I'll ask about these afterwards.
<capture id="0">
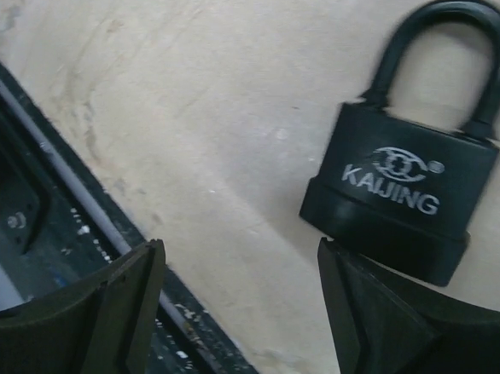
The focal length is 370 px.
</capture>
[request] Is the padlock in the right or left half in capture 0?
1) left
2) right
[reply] 2
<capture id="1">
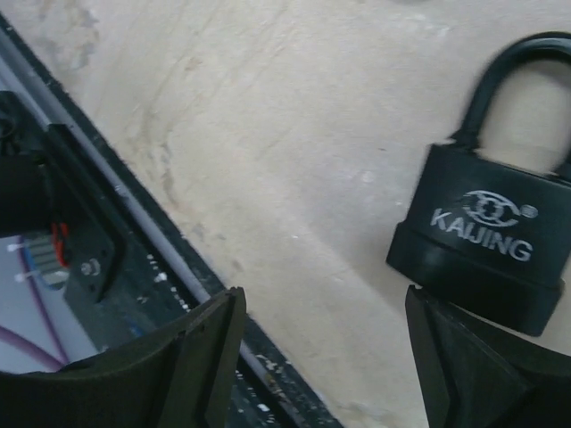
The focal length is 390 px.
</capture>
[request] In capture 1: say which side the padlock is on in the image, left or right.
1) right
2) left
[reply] 1
